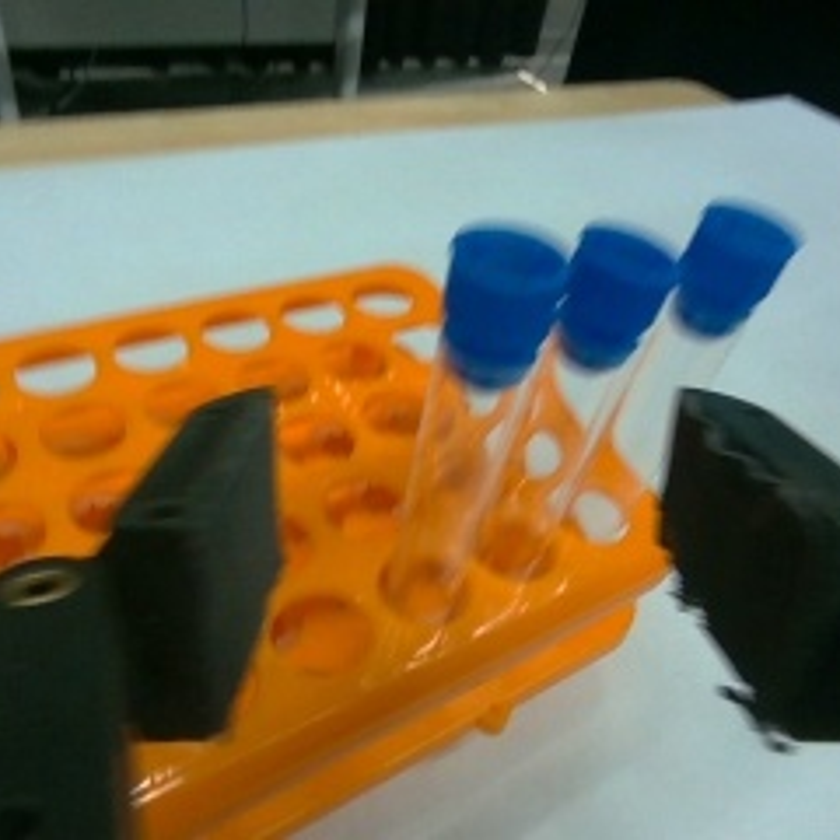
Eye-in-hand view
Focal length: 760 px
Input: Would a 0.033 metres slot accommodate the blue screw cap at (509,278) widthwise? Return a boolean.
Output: true
